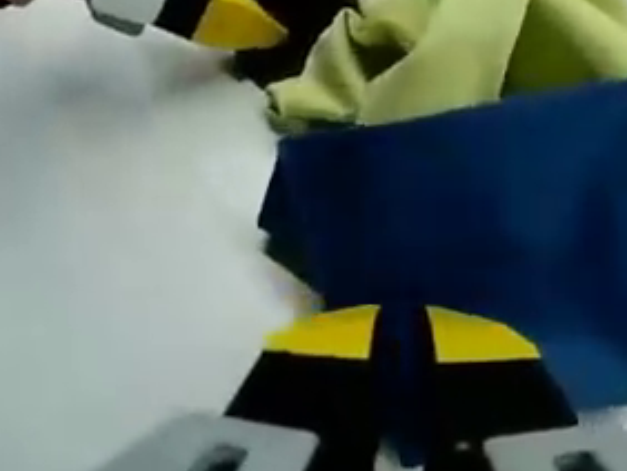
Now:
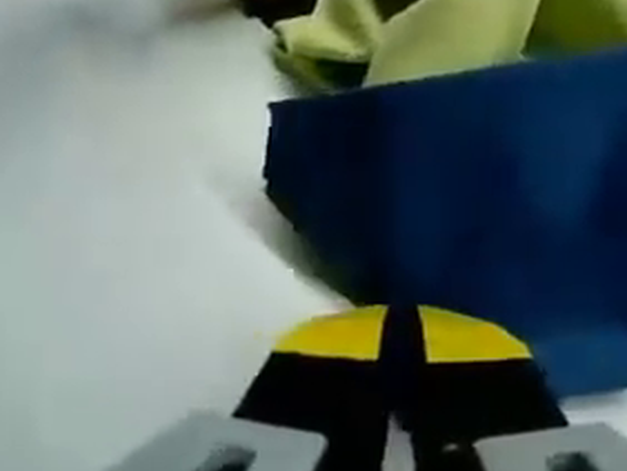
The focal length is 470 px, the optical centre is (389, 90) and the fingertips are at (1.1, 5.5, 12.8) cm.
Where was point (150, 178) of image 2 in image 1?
[154, 235]
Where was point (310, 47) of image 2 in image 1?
[301, 108]
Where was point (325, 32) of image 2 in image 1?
[314, 93]
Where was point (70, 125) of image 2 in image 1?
[74, 188]
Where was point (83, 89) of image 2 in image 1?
[85, 155]
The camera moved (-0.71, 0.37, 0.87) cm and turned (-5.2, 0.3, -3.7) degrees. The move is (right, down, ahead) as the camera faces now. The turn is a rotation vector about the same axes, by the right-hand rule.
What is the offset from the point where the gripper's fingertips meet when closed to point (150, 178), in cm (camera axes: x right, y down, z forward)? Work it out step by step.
Same point in image 1: (154, 235)
Lens distortion: too large to triangulate
Estimated depth ≈ 13.9 cm
Right of the camera ≈ -7.9 cm
Down from the camera ≈ 2.9 cm
From the fingertips = (right, down, depth) - fingertips = (-7.9, 2.9, 13.9) - (1.1, 5.5, 12.8) = (-9.0, -2.6, 1.1) cm
Between the fingers? no
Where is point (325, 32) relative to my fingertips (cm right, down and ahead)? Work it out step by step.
Same point in image 1: (314, 93)
Lens distortion: too large to triangulate
Estimated depth ≈ 17.4 cm
Right of the camera = (x - centre x) · depth / focal length = (325 - 389) · 17.4 / 470 = -2.4 cm
Down from the camera = (y - centre y) · depth / focal length = (32 - 90) · 17.4 / 470 = -2.1 cm
From the fingertips = (right, down, depth) - fingertips = (-2.4, -2.1, 17.4) - (1.1, 5.5, 12.8) = (-3.5, -7.6, 4.6) cm
Between the fingers? no
